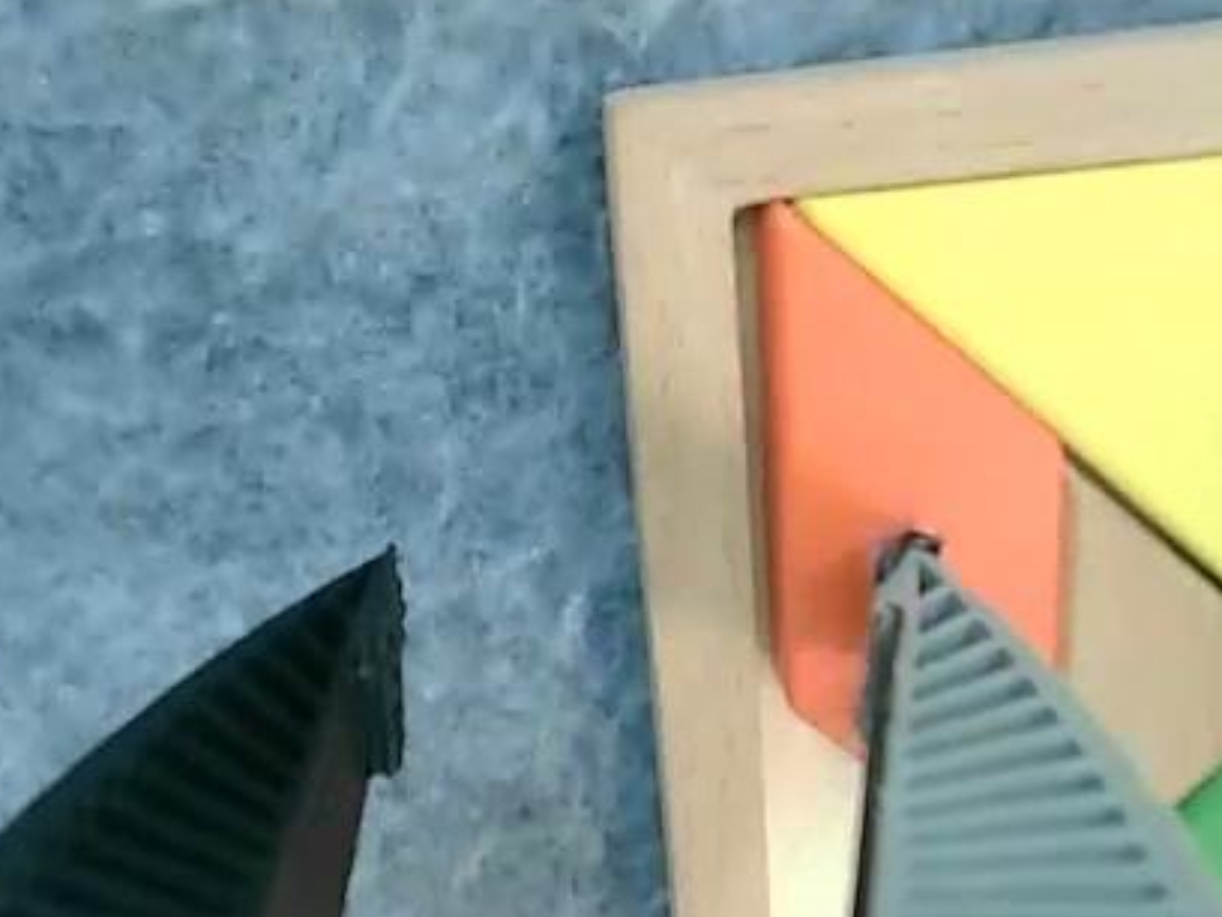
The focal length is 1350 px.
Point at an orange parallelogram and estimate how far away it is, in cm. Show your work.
Position in the image: (891, 433)
Edge pixels: (766, 478), (1066, 468)
Span in the image = √((1066 - 766)² + (478 - 468)²) = 300 px
True span ≈ 2.6 cm
Depth = focal length × true span / span in the image = 1350 × 2.6 / 300 = 11.7 cm
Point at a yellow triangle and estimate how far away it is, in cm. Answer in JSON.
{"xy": [1217, 322], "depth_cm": 11.4}
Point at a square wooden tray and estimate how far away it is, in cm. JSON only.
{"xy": [759, 792], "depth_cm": 13.1}
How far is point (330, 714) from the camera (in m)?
0.11
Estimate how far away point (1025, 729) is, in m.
0.10
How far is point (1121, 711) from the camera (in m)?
0.13
